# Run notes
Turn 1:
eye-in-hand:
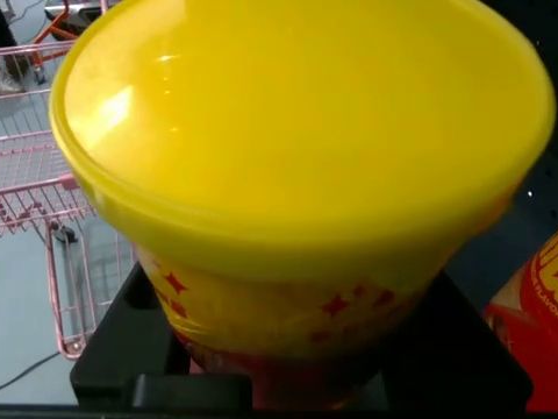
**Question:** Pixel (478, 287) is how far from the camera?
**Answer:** approx. 32.4 cm

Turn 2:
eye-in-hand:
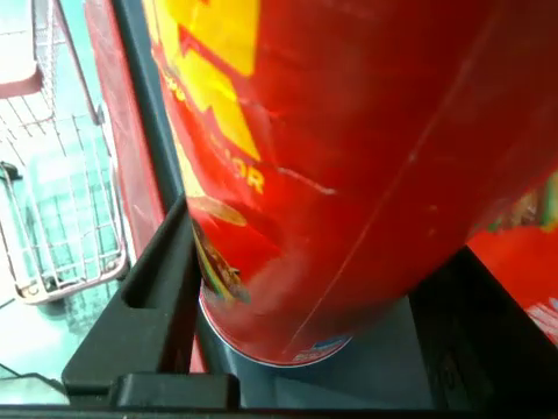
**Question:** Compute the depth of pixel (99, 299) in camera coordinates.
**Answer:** approx. 104.4 cm

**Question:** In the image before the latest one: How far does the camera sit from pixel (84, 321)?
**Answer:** approx. 112.4 cm

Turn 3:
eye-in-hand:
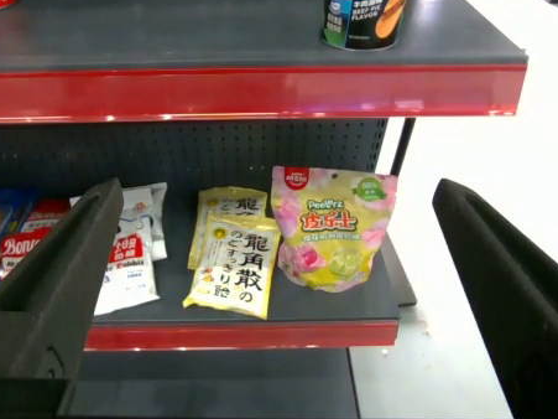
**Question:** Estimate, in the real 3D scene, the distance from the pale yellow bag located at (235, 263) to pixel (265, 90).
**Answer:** approx. 38.9 cm

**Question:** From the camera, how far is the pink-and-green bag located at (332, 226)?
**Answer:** approx. 63.8 cm

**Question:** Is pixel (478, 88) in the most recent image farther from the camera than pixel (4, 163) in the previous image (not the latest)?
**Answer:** no

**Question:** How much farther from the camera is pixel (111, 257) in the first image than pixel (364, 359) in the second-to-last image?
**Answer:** 112.0 cm

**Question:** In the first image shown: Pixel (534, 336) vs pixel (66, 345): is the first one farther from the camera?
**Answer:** no

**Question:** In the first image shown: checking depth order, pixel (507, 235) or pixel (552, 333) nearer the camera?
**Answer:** pixel (552, 333)

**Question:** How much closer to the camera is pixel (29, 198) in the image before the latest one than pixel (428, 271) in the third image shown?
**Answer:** 31.0 cm

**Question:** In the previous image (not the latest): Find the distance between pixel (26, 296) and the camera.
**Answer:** approx. 95.1 cm

